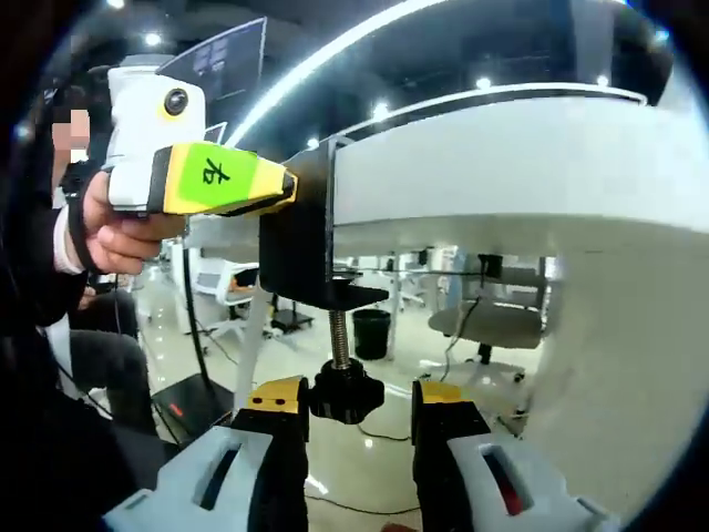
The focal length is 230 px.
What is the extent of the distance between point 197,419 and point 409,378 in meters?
1.082

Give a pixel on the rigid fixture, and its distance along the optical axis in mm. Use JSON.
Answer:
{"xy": [300, 251], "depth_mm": 75}

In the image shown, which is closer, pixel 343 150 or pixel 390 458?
pixel 343 150

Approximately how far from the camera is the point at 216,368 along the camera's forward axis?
1.119 meters

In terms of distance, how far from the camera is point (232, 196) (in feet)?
0.206

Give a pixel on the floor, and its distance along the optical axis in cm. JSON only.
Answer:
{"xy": [366, 438], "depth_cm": 73.1}

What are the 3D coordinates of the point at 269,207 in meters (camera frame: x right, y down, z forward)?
(-0.035, -0.022, 0.080)

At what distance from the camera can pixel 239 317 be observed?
1.593 metres

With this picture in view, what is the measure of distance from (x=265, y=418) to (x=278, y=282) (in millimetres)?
53

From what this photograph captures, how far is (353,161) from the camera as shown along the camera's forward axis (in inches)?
2.42

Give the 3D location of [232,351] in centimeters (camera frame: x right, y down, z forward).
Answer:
(-91.4, 59.0, 135.7)

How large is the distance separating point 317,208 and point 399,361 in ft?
4.875

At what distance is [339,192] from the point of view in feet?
0.216

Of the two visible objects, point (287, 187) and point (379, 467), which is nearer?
point (287, 187)

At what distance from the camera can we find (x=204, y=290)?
4.304 ft

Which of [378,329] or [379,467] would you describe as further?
[378,329]

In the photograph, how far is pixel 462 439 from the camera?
0.172 feet

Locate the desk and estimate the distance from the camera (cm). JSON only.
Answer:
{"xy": [520, 166], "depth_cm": 3.9}

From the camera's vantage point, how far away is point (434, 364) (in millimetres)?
1335

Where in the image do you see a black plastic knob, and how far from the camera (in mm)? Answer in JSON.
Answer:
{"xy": [347, 394], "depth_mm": 94}
